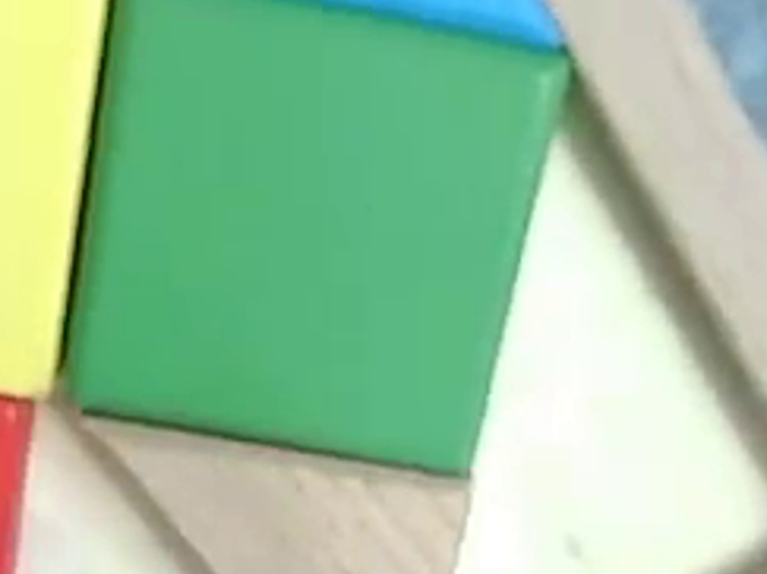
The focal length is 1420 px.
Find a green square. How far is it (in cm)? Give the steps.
Pixel: (317, 175)
Edge pixels: (266, 440), (346, 9)
Span in the image = √((346 - 266)² + (440 - 9)²) = 438 px
Actual span ≈ 3.6 cm
Distance = focal length × actual span / span in the image = 1420 × 3.6 / 438 = 11.7 cm
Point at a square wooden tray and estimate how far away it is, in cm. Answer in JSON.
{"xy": [708, 515], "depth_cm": 13.5}
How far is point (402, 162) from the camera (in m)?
0.12
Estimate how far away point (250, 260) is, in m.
0.12
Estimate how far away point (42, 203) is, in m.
0.12
